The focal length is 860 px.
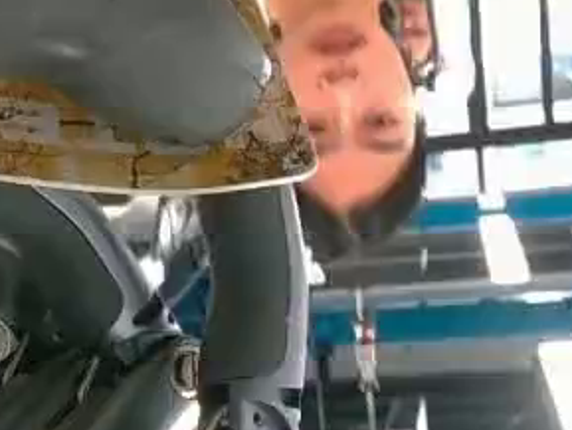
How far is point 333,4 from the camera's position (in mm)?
823

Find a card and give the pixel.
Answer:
[90,151]

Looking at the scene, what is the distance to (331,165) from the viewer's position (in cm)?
81.8

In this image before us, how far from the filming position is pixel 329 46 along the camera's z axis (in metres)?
0.803

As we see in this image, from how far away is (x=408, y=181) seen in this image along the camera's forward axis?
84.0 centimetres
